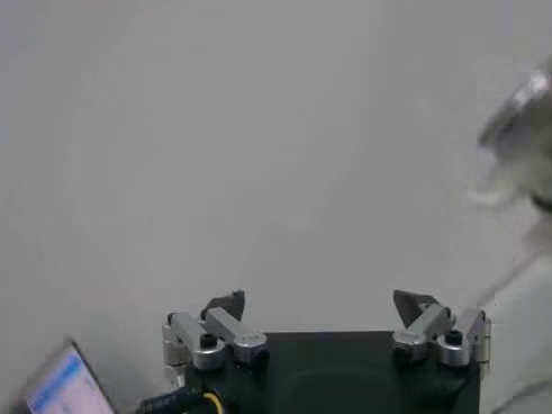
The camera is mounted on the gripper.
What distance is the spot at (136, 275) from the camera at?
Options: 436 millimeters | 749 millimeters
749 millimeters
I need the actual distance from the spot at (455, 25) to the spot at (361, 17), not the on-screen one.
Options: 147 millimeters | 76 millimeters | 285 millimeters
147 millimeters
What's the camera depth reading for the spot at (361, 17)?
Options: 970 millimeters | 2622 millimeters | 1595 millimeters | 590 millimeters
590 millimeters
What's the distance between the spot at (133, 260) and the spot at (397, 357)?
Options: 323 millimeters | 685 millimeters
685 millimeters
I need the actual distance from the spot at (334, 270) to the spot at (494, 126), not the on-screen one.
Options: 260 millimeters | 184 millimeters | 520 millimeters | 368 millimeters
368 millimeters
What distance is the spot at (397, 357) from the camera at?
Options: 94 millimeters | 151 millimeters
151 millimeters
